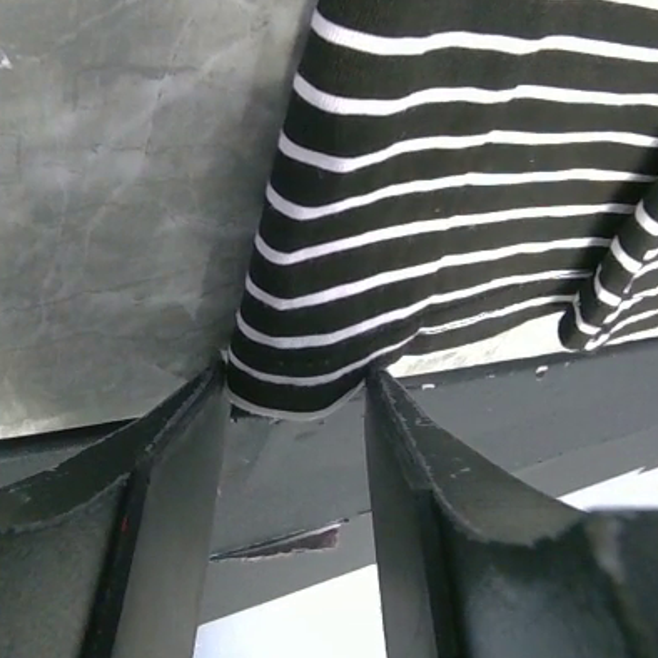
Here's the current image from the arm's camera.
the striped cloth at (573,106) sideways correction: 5.6 cm right.
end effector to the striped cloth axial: 3.2 cm.
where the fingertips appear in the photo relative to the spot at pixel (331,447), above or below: Above.
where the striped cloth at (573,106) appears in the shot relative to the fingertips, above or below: Above.
